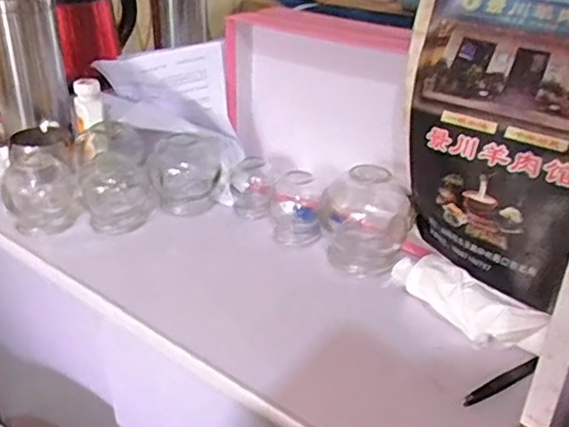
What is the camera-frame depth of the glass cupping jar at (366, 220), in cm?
60.2
